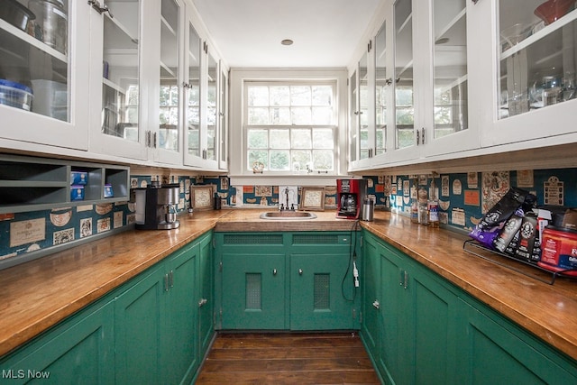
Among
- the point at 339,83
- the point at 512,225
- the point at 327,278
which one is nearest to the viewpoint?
the point at 512,225

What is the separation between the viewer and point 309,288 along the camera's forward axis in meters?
2.31

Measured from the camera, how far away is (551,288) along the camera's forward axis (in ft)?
2.72

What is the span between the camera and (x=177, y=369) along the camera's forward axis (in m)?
1.50

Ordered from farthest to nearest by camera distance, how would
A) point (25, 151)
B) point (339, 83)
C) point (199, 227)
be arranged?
1. point (339, 83)
2. point (199, 227)
3. point (25, 151)

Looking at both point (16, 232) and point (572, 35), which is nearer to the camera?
point (572, 35)

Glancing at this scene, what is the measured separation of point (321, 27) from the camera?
2273mm

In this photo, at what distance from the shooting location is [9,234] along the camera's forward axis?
109 cm

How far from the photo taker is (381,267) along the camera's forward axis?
1.81 metres

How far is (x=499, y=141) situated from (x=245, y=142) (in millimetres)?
2560

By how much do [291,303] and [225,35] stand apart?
2.30m

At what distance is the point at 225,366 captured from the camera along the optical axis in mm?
1969

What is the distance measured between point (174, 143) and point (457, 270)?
65.1 inches

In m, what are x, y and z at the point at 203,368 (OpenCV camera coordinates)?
(-0.58, 1.20, 1.95)

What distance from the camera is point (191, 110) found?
2.03m

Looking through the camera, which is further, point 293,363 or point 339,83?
point 339,83

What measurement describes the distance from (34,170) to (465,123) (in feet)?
5.23

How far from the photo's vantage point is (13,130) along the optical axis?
75 cm

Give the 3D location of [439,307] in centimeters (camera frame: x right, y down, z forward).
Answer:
(59, 45, 111)

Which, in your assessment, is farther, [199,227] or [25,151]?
[199,227]

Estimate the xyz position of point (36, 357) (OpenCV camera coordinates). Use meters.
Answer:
(-0.58, 0.38, 0.66)

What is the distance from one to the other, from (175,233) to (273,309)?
3.49ft

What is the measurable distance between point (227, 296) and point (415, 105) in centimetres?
192
